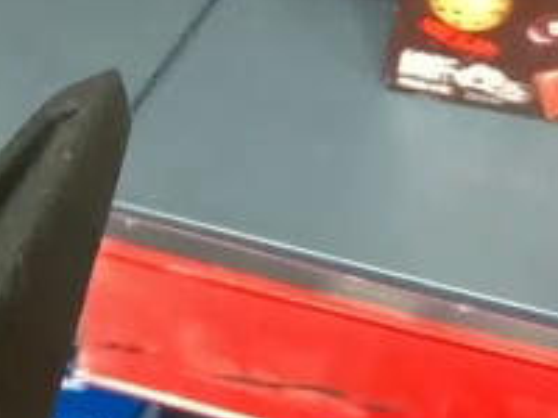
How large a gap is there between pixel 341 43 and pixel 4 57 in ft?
0.339

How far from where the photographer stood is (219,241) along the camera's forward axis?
0.240 m

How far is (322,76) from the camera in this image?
0.935 ft

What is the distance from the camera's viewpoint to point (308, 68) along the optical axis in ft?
0.942

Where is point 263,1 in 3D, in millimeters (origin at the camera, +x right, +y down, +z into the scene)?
(-4, -71, 313)

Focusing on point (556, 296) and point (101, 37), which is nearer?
point (556, 296)

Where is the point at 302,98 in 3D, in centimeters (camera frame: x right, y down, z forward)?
(0.8, -3.4, 27.7)

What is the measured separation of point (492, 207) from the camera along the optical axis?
0.247 meters

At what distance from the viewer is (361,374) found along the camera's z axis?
0.765ft

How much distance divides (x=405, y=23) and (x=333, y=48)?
1.58 inches

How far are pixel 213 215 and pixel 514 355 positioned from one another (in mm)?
85

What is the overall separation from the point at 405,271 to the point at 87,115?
132 millimetres

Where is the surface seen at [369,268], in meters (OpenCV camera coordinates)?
(0.024, 0.015, 0.232)

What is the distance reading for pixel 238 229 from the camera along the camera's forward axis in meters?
0.241

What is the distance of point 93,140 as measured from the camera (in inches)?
4.55

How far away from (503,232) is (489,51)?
55mm

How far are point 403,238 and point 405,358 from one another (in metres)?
0.031

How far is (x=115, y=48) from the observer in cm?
29.3

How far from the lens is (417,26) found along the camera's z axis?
25.8 centimetres
